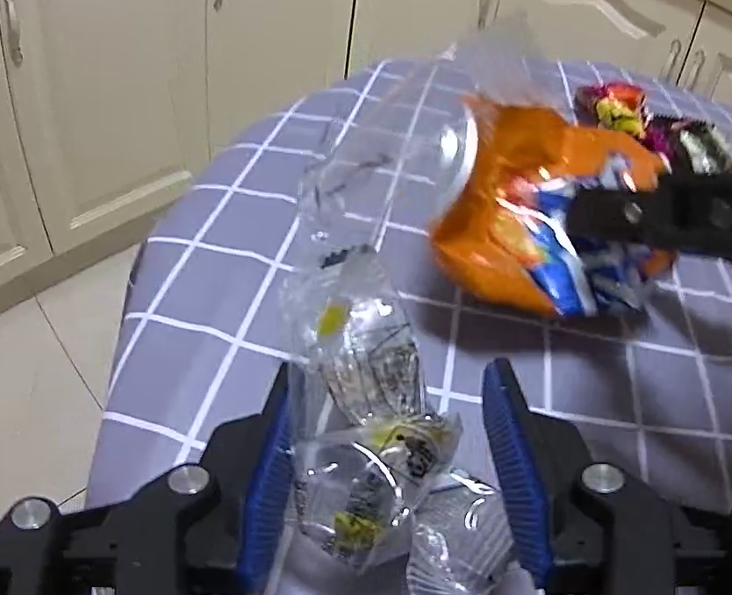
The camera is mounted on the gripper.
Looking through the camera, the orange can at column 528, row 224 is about 6.9 in away.
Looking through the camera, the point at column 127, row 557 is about 2.5 in away.
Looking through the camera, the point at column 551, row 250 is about 6.7 in away.
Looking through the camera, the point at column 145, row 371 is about 6.1 in away.
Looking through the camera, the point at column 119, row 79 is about 35.5 in away.
